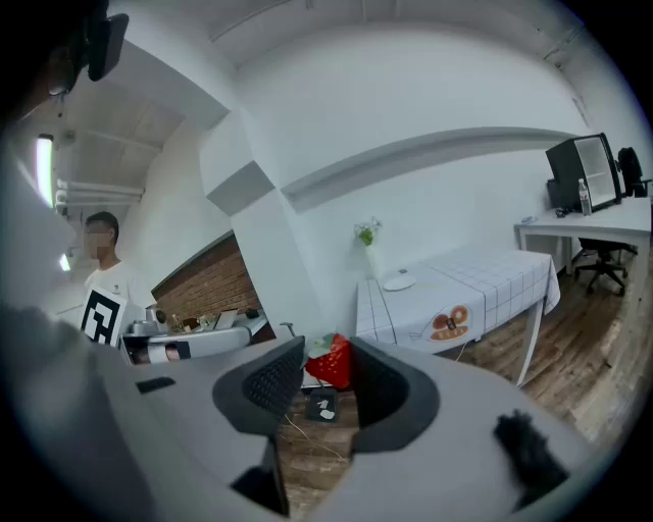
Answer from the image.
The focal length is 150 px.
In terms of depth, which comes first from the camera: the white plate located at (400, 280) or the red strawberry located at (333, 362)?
The red strawberry
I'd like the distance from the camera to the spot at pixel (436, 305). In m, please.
0.414 m
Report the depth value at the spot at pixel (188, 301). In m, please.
1.429 m
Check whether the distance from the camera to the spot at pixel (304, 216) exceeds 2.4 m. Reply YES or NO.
NO
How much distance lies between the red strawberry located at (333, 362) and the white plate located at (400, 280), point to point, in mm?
710 mm
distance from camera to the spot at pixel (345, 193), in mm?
959 mm
